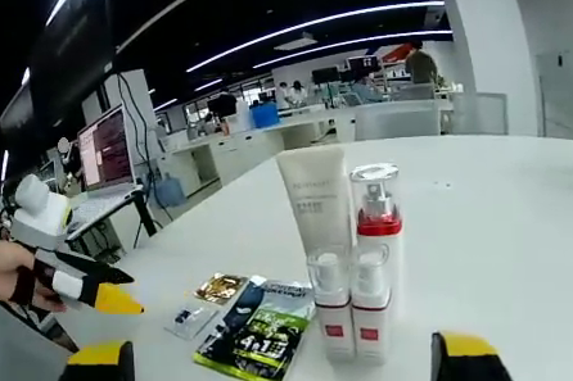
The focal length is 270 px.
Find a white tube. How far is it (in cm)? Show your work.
Position in the image: (314, 171)
Endpoints: (291, 206), (348, 197)
Apparent size = √((348 − 291)² + (206 − 197)²) = 58 px
Actual size ≈ 5.0 cm
Depth = focal length × actual size / apparent size = 270 × 5.0 / 58 = 23.3 cm
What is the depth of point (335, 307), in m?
0.194
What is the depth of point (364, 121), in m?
1.202
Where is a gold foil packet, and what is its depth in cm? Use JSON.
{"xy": [222, 286], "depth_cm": 39.4}
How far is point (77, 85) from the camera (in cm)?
47.0
